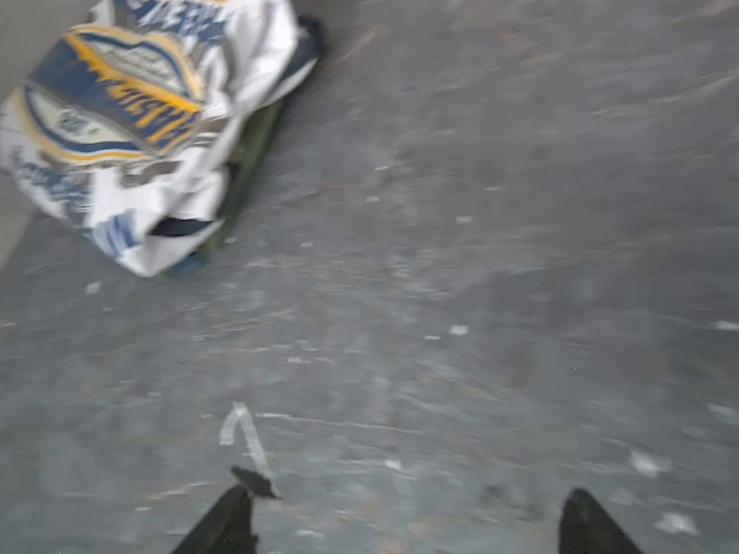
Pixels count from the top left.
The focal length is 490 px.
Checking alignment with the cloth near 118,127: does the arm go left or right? Left.
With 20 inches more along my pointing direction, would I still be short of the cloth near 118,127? No.
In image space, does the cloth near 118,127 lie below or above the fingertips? Above.
